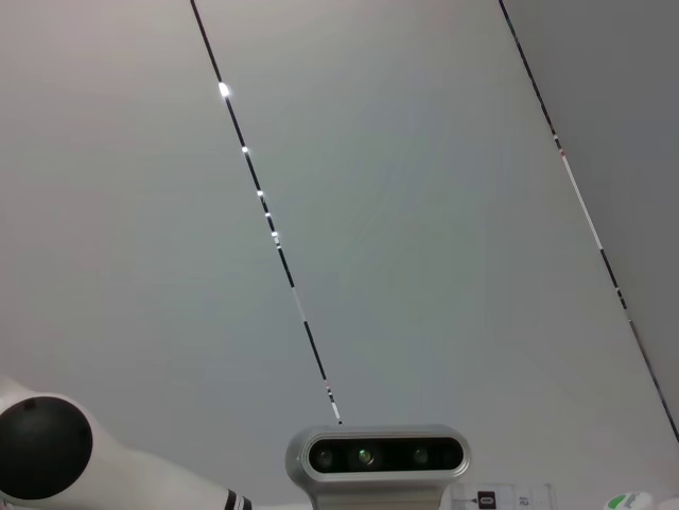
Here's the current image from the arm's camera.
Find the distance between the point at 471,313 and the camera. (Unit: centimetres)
approximately 83.0 centimetres
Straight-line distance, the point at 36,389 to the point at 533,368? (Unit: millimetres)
approximately 610 millimetres
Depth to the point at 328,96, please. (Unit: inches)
approximately 33.2 inches
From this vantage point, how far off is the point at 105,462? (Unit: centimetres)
approximately 46.0 centimetres
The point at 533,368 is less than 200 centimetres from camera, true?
yes
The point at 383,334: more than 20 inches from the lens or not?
yes
